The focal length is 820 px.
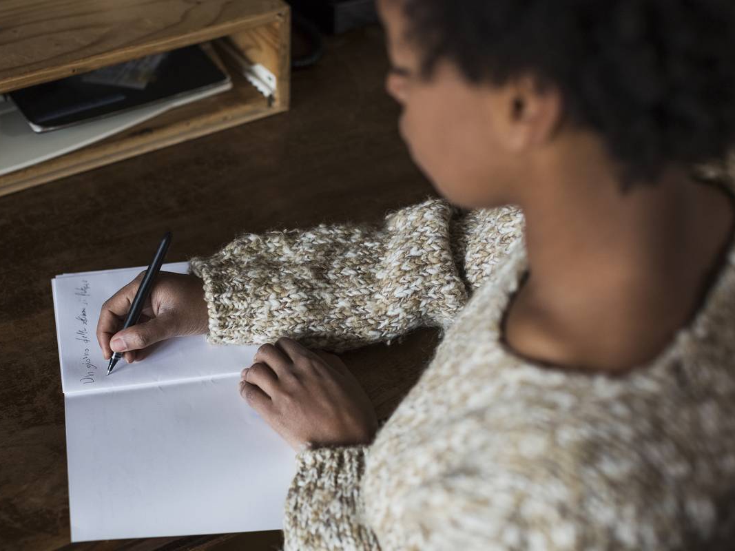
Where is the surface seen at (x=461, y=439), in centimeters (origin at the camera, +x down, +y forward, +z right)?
(10, 49, 6)

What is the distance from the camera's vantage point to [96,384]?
73 centimetres

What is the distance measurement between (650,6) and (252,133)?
27.3 inches

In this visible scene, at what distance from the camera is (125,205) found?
90 cm

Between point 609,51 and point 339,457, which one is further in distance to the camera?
point 339,457

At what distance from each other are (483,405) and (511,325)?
0.19 ft

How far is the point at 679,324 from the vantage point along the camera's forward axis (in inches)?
17.8

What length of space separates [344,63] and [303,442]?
60 centimetres

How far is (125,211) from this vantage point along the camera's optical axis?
2.93ft

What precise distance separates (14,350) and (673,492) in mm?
582

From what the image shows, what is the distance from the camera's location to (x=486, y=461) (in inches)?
18.0

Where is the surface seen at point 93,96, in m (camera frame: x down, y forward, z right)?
(-0.22, 0.98, -0.33)

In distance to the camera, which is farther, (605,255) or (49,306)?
(49,306)

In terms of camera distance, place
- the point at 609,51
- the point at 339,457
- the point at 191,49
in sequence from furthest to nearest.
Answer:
1. the point at 191,49
2. the point at 339,457
3. the point at 609,51

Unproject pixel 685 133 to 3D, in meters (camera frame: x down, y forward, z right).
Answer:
(-0.07, 0.39, 0.15)

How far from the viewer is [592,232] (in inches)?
17.7

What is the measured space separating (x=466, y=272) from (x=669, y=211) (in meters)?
0.34

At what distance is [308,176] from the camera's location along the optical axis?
95 cm

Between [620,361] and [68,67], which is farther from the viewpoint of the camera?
[68,67]

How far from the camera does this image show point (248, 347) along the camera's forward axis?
2.53 ft

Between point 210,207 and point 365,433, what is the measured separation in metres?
0.34

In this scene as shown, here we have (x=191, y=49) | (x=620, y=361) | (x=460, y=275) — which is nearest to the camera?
(x=620, y=361)

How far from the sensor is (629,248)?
0.45 meters
